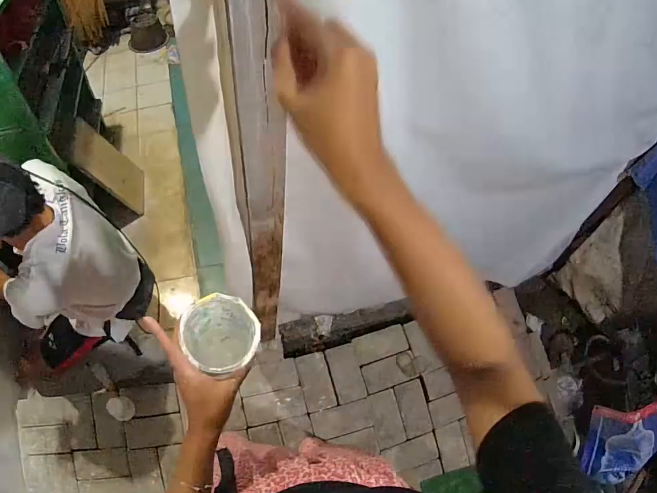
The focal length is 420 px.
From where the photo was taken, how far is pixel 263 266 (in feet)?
2.79

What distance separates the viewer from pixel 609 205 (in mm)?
1339

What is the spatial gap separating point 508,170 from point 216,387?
34.30 inches

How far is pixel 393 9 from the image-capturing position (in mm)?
482

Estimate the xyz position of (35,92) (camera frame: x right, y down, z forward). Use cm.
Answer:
(-91.3, -49.1, 100.4)

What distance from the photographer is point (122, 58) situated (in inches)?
77.11

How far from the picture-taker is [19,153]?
940 mm

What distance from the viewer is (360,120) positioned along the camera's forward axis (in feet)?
0.88

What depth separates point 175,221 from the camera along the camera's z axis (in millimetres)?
1664

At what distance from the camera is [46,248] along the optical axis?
0.76 metres

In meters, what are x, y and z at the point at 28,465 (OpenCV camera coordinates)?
(-0.983, 0.805, 1.006)

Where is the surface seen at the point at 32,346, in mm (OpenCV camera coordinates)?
(-1019, 379, 1154)

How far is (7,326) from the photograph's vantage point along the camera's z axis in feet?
3.54

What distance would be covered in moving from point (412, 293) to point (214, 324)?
0.33m

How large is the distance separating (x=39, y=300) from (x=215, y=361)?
532 mm

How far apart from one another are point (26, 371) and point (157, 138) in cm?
121.9
